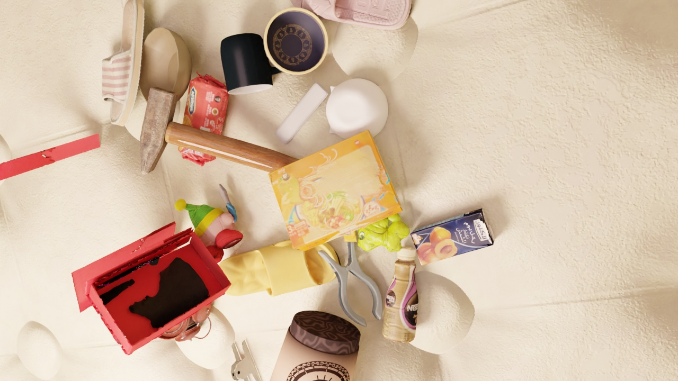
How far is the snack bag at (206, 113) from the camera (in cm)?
94.8
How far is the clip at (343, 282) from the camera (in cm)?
89.1
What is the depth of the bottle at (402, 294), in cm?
87.3
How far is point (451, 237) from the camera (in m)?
0.819
